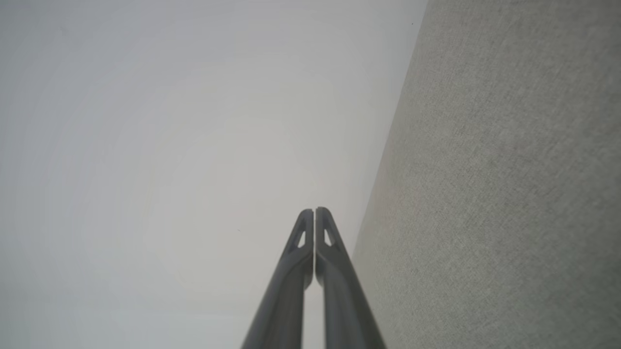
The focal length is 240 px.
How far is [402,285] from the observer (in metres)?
0.281

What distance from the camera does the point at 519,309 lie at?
138mm

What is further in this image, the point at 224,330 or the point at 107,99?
the point at 224,330

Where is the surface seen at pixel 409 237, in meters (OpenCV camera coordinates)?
(0.115, 0.075, 0.276)

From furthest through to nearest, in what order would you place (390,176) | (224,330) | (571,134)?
(224,330), (390,176), (571,134)

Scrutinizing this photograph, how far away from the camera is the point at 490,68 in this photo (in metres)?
0.172

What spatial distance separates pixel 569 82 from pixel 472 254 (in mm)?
125

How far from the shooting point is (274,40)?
0.446 m

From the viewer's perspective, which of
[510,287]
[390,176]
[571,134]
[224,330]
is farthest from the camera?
[224,330]

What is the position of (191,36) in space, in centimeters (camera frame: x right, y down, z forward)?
(-21.6, -25.2, 42.8)

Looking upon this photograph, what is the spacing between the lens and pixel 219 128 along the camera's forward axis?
51.1 cm

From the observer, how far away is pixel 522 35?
14.6 cm

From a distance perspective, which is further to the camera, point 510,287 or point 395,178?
point 395,178

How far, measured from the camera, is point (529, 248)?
0.441 ft

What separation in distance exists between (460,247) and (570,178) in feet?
0.315

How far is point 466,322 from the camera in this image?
179mm

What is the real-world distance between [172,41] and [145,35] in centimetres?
4.7

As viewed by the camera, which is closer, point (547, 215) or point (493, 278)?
point (547, 215)

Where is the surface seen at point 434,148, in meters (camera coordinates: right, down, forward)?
(0.125, -0.025, 0.238)

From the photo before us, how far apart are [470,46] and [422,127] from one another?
0.090 meters

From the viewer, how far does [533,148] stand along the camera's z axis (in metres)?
0.135

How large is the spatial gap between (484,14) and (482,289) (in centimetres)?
21.0
